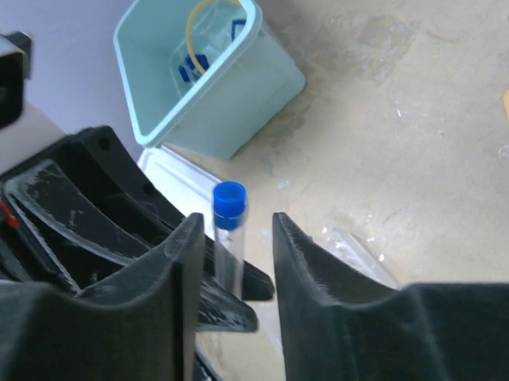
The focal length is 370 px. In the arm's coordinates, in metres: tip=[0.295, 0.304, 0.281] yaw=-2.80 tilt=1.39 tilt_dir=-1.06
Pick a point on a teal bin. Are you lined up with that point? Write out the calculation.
Teal bin: pixel (203, 114)
Where the gripper would land if lowered straight down: (238, 219)
Offset right in the image: about -0.187 m
Offset up in the image: about 0.211 m
Image right, in the arm's axes = (cos(yaw), sin(yaw)) = (cos(-2.80), sin(-2.80)) = (-0.942, -0.335)
Image up, in the arm's axes = (-sin(yaw), cos(yaw)) = (0.335, -0.942)
Move = offset right * image right + offset up * image up = -0.187 * (-0.942, -0.335) + 0.211 * (0.335, -0.942) = (0.247, -0.136) m
New position = tip + move = (0.295, 0.304) + (0.247, -0.136) = (0.542, 0.168) m
Distance to move = sqrt(0.247^2 + (-0.136)^2) = 0.282 m
Lined up (within 0.02 m)? 0.282 >= 0.02, so no
